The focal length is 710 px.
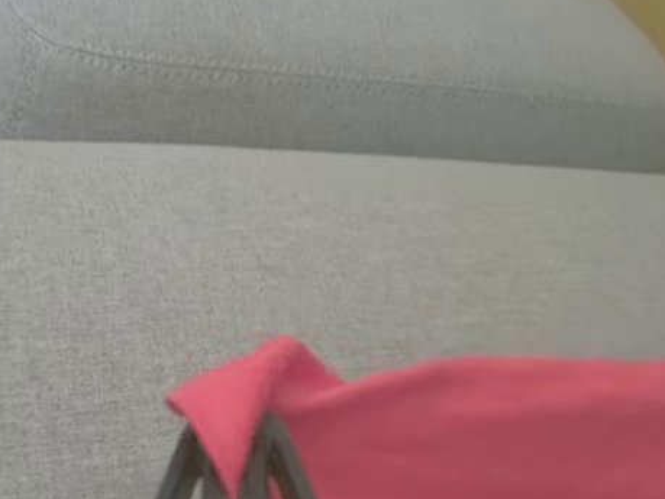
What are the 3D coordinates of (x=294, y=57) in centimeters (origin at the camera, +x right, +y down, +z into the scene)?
(-2.5, -11.8, 47.0)

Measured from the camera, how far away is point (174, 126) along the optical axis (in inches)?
17.27

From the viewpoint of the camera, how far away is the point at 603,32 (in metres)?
0.625

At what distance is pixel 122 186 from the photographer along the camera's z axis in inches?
10.64

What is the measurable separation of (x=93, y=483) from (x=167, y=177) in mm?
146

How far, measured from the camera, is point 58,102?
0.419 metres

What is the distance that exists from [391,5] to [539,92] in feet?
0.396

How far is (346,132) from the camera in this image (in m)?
0.486

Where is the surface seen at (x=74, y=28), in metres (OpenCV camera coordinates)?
(-0.153, -0.131, 0.429)

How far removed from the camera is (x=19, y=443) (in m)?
0.167

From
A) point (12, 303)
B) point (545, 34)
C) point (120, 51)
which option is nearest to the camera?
point (12, 303)

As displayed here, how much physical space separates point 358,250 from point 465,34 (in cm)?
31.4

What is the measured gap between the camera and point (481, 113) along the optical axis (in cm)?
52.5

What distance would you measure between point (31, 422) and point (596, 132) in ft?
1.634

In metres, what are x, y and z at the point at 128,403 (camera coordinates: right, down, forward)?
(-0.056, 0.042, 0.186)

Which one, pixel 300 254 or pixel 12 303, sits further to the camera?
pixel 300 254

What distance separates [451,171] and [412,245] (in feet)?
0.244

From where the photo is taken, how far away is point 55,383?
18.5 cm

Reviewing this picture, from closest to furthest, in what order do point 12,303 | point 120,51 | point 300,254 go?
1. point 12,303
2. point 300,254
3. point 120,51

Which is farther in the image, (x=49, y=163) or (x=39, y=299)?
(x=49, y=163)

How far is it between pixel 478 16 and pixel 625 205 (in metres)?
0.244

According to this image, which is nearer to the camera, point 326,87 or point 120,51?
point 120,51

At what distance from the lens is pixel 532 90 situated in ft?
1.779
